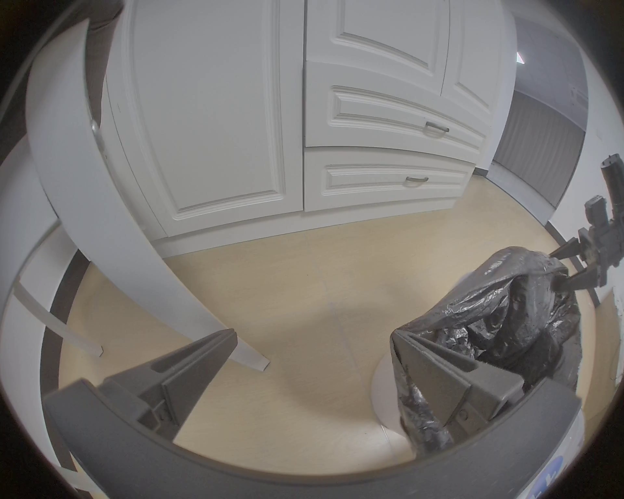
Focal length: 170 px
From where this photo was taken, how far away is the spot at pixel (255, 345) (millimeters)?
303 mm
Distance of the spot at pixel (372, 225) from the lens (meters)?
0.574 m
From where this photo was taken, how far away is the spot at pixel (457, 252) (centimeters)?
49.3 cm
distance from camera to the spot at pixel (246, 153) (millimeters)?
317 mm
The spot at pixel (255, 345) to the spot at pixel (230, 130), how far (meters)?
0.437 m
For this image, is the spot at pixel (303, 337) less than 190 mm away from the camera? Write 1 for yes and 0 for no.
0
